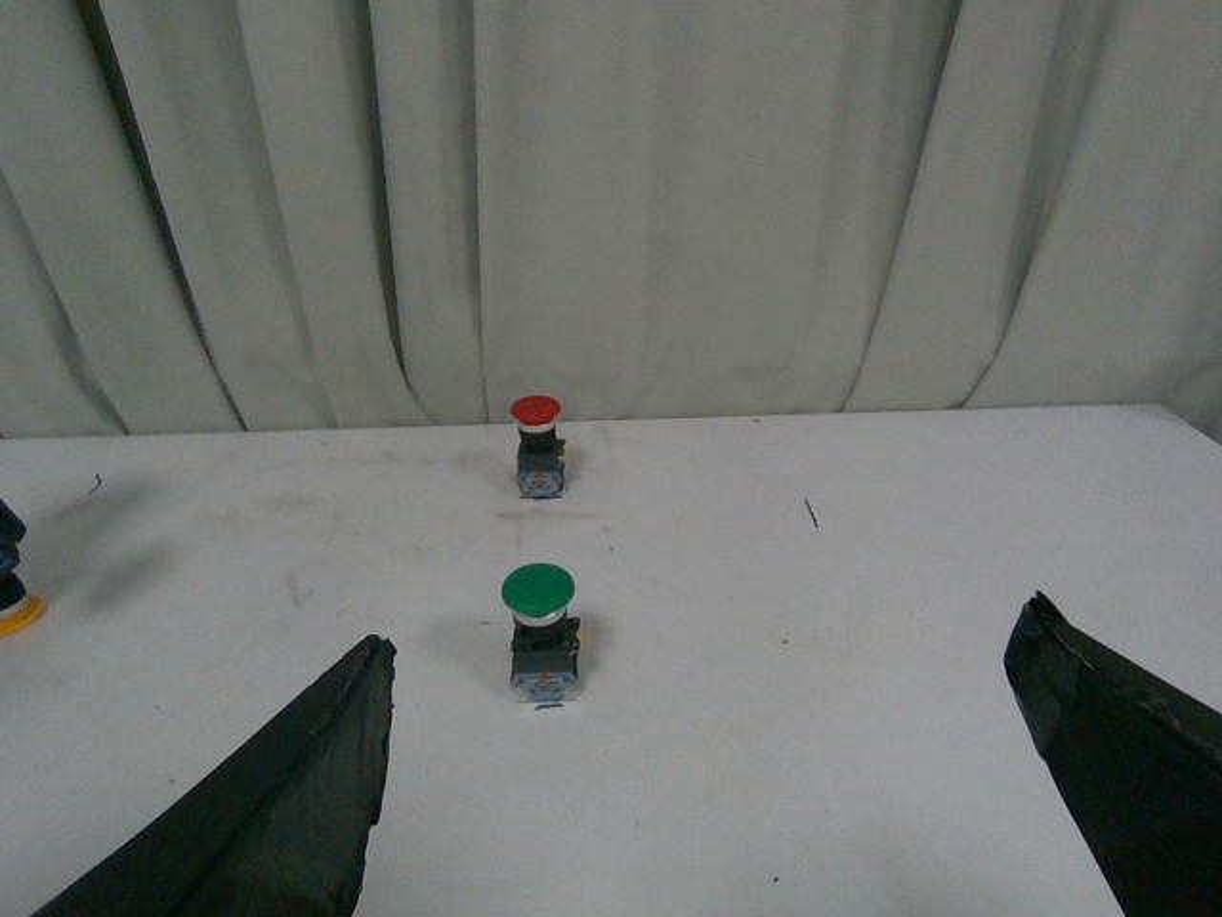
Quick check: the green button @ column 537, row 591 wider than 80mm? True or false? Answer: false
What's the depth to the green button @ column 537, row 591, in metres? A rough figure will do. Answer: The camera is 0.40m from the green button @ column 537, row 591.
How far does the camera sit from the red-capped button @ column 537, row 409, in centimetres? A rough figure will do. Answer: The camera is 58cm from the red-capped button @ column 537, row 409.
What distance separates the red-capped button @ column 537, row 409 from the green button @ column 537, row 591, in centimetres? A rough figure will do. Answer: 21cm or so.
